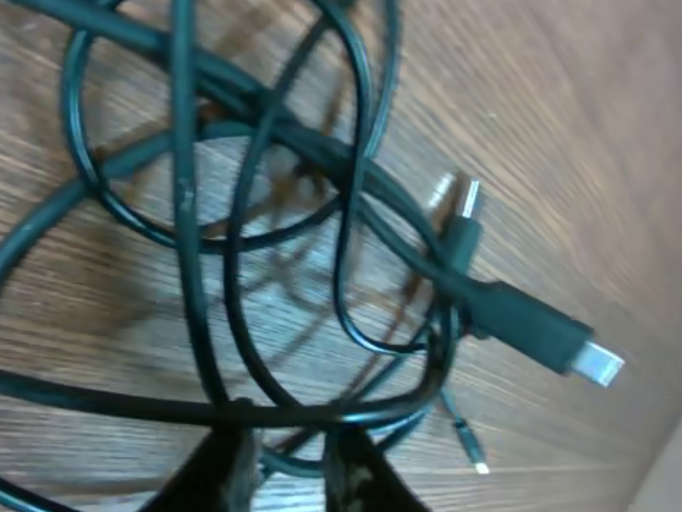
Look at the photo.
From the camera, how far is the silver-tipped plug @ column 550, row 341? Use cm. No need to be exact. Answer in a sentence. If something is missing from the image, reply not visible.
That's 10 cm.
